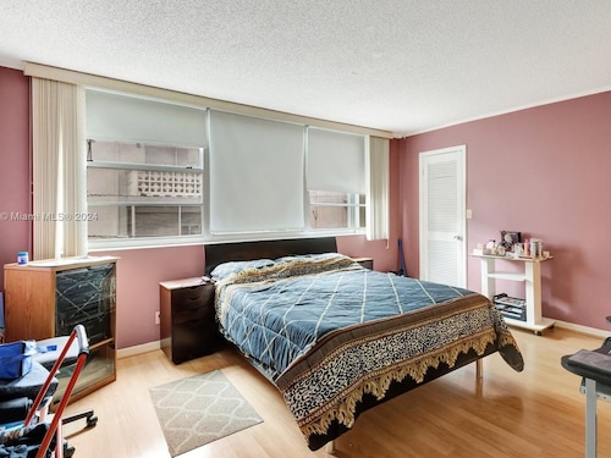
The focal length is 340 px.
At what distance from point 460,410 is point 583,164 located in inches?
115

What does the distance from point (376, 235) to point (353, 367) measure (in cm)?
337

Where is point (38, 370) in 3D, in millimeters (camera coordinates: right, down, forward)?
(-1468, 781, 2051)

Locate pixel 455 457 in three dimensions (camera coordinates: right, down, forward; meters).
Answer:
(0.82, 1.25, 1.85)

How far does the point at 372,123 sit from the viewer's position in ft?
15.5

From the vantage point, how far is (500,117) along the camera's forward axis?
13.3ft

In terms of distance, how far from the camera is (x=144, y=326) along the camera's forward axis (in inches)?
136

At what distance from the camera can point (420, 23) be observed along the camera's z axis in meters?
2.10

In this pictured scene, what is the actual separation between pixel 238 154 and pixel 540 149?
3483 millimetres

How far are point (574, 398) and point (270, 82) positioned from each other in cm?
351

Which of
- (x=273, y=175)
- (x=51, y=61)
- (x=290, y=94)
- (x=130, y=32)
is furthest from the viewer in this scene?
(x=273, y=175)

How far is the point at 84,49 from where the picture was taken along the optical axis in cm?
260

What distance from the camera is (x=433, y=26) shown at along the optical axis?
83.7 inches

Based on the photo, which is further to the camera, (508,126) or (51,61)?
(508,126)

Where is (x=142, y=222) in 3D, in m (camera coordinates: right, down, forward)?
(-1.61, -0.07, 3.55)

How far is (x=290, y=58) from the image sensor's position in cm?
266

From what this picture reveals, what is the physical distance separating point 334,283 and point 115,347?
188cm

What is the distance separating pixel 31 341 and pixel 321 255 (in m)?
2.60

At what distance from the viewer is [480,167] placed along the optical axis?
429 centimetres

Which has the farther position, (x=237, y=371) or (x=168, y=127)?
(x=168, y=127)

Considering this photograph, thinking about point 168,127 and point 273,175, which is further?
point 273,175

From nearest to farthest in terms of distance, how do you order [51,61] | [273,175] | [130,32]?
1. [130,32]
2. [51,61]
3. [273,175]

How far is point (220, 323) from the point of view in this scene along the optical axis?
3.22 meters
